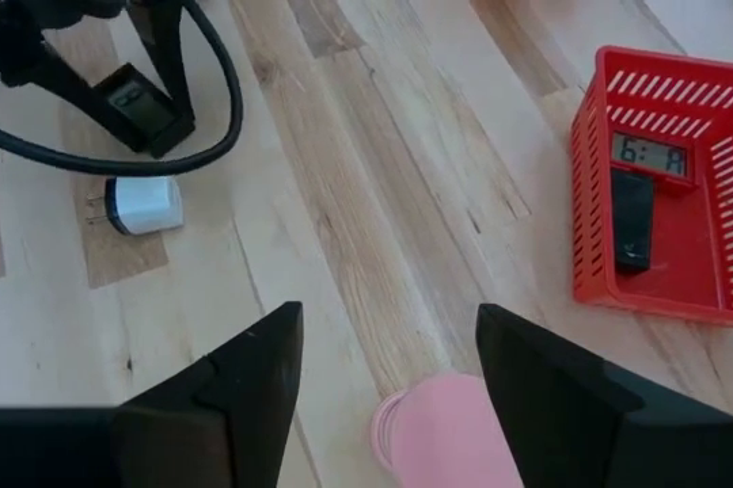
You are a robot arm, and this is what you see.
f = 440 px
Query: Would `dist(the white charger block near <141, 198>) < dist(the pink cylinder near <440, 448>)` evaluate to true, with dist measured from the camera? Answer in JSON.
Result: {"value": "no"}
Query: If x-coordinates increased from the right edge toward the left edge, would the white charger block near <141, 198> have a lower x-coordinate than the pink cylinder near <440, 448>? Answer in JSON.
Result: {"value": "no"}
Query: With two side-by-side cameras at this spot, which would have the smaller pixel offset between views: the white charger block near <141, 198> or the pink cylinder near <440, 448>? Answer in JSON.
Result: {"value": "the white charger block"}
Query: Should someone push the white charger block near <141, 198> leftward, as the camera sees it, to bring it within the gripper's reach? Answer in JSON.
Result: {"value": "no"}
